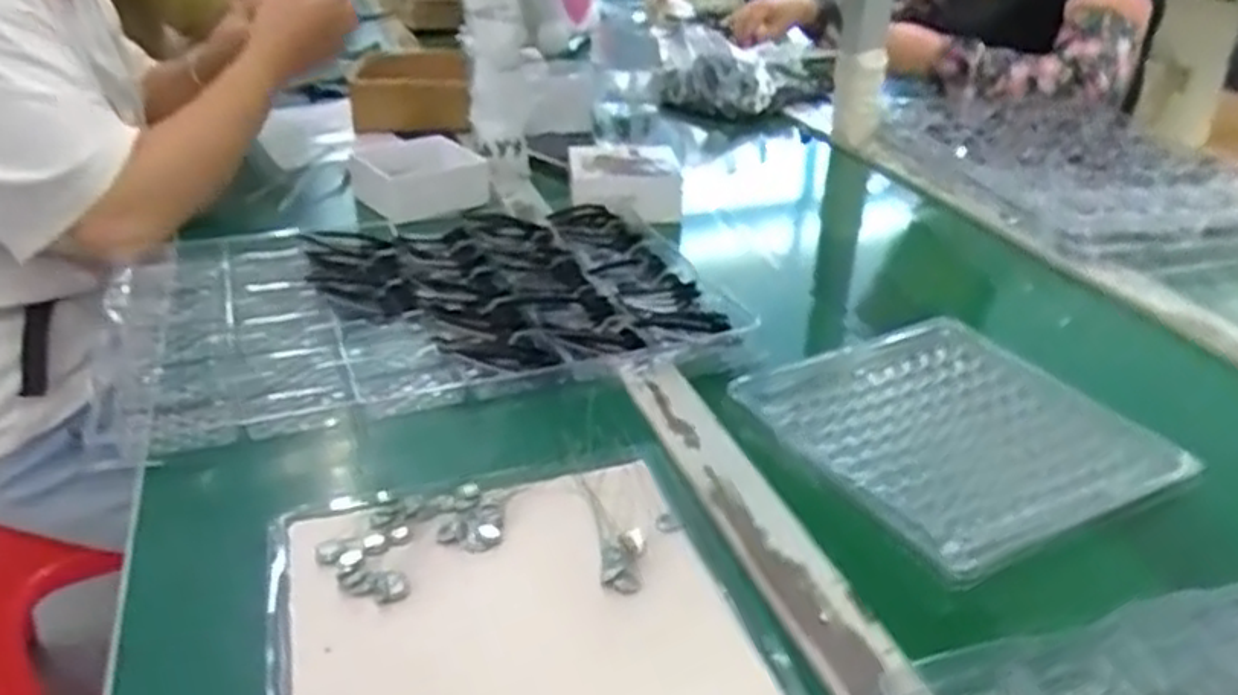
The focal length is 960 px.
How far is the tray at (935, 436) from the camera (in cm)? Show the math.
Opposite edges: (728, 389), (1201, 468)
Real size ≈ 30.9 cm
Size in the image = √((1201 − 728)² + (468 − 389)²) = 480 px
Distance from the camera = focal length × real size ÷ size in the image = 960 × 30.9 ÷ 480 = 61.8 cm
